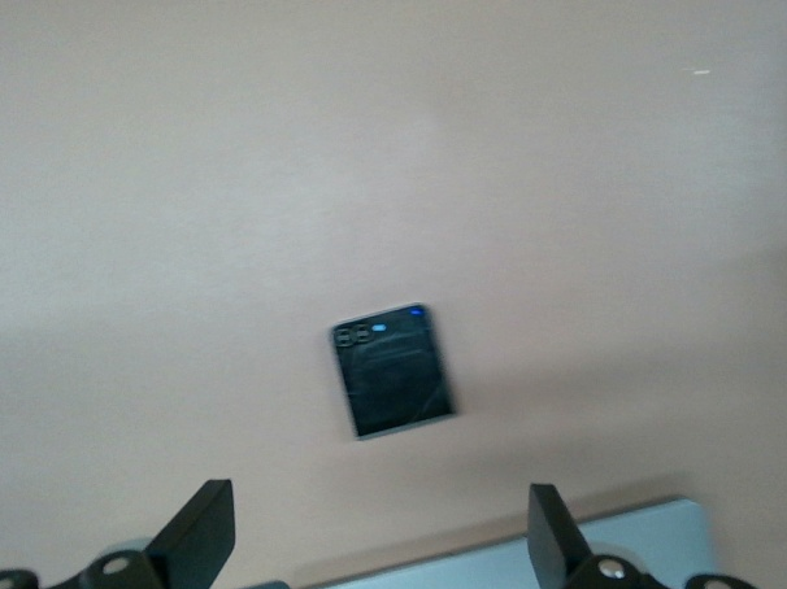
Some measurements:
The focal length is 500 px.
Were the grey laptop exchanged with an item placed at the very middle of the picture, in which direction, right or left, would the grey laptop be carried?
left
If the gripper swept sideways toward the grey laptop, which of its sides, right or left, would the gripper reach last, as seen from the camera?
right
